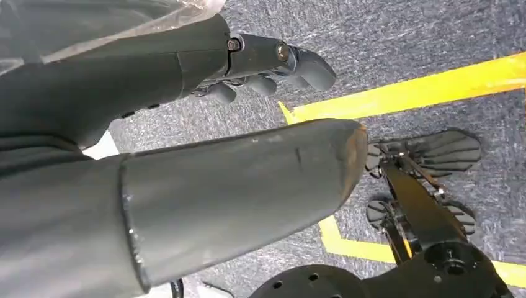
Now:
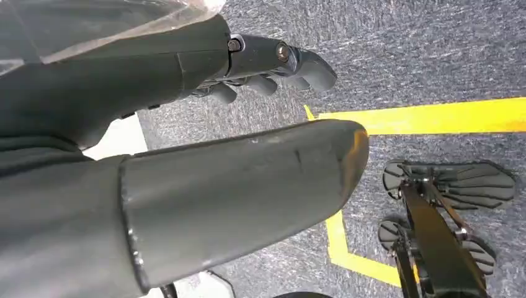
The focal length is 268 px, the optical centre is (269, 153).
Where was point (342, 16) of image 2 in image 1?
[301, 11]
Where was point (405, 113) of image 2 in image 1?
[373, 95]
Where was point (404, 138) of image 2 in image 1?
[376, 119]
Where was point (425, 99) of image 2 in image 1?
[390, 78]
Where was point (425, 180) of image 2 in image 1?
[401, 154]
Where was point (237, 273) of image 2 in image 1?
[236, 281]
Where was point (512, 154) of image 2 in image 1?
[474, 118]
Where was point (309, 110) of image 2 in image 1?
[283, 106]
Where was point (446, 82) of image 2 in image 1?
[406, 60]
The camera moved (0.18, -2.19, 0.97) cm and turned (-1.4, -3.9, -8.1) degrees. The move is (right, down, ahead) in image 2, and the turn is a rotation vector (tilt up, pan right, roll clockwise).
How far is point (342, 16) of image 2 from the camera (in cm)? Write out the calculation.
Match in image 1: (301, 11)
Lens distortion: small
Without the rotation = (301, 11) rotated by (1.4, 3.9, 8.1) degrees = (341, 8)
Shift in y = 8 - 16 = -8 px, too small to triangulate
Depth ≈ 55.1 cm
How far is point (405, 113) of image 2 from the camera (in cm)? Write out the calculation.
Match in image 1: (373, 95)
Lens distortion: small
Without the rotation = (373, 95) rotated by (1.4, 3.9, 8.1) degrees = (403, 103)
Shift in y = 103 - 113 = -10 px
Pixels from centre = 103 - 153 = -50 px
Depth = (focal length · move down - pixels from centre · move ahead) / shift = (268 · (-2.19) - (-50) · 0.97) / (-10) = (-586.92 - (-48.5)) / (-10) = -538.42 / (-10) = 53.8 cm
